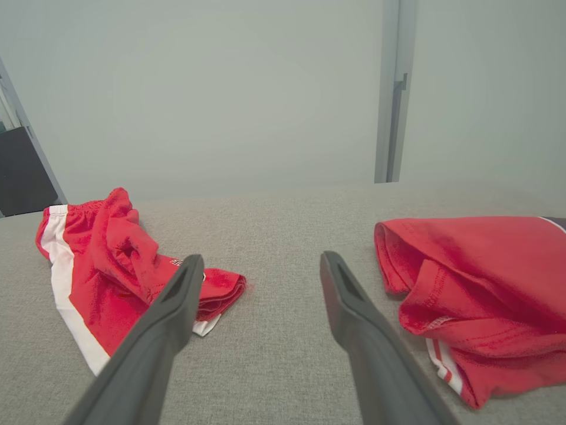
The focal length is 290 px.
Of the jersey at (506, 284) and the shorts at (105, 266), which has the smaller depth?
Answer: the jersey
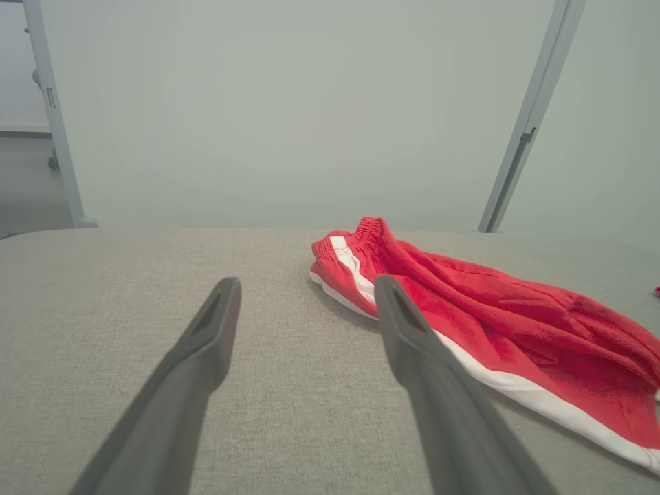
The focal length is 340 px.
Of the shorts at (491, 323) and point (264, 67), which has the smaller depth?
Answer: the shorts at (491, 323)
